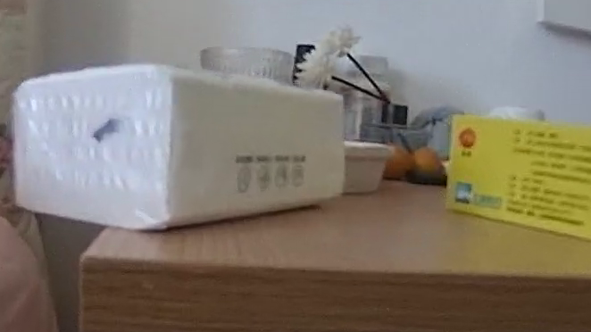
### If you cut the picture in two and binned the half without the white tissue pack, which half, left or right, did you bin? Format: JSON
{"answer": "right"}

### As a diptych made by cutting this image in two, which panel shows the white tissue pack, right or left? Format: JSON
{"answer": "left"}

